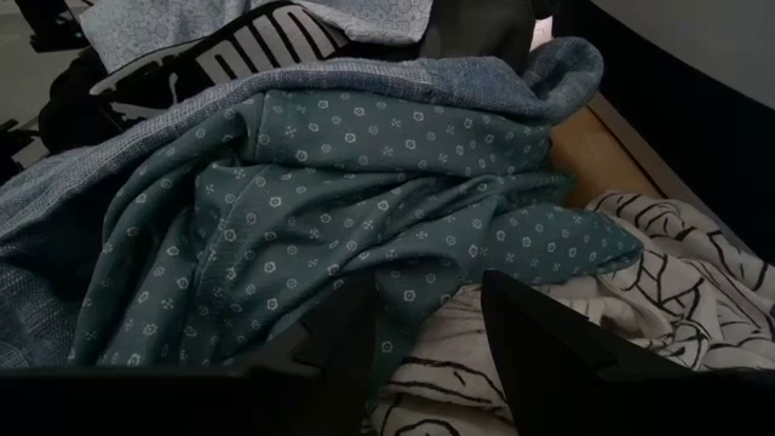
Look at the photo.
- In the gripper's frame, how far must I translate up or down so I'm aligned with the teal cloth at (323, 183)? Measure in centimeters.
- Up by 2.6cm.
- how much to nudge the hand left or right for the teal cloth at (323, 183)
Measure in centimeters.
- Left by 2.9cm.
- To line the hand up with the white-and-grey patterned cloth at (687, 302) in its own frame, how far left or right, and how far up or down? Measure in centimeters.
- Right by 11.8cm; down by 3.6cm.
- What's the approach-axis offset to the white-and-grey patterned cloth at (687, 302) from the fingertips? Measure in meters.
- 0.049m.
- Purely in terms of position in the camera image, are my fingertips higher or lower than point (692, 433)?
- Higher.
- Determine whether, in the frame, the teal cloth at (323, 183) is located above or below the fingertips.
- Above.
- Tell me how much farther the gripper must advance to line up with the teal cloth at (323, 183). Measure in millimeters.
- 14mm.
